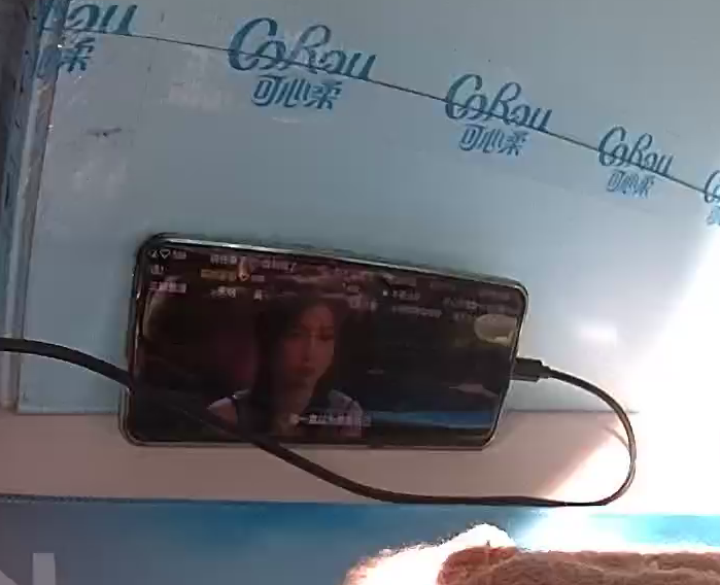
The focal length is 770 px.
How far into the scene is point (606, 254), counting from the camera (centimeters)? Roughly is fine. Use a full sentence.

The z-distance from the camera to point (606, 254) is 36 centimeters.

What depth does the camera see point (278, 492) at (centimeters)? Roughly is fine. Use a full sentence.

In camera coordinates, point (278, 492) has a depth of 25 centimeters.

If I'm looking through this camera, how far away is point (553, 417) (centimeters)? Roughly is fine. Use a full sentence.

Point (553, 417) sits 38 centimeters from the camera.

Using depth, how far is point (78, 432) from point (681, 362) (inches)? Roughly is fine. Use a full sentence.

The straight-line distance between point (78, 432) and point (681, 362) is 13 inches.

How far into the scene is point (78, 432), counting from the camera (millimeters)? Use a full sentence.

Looking through the camera, point (78, 432) is about 255 millimeters away.

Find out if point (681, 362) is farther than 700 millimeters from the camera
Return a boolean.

False

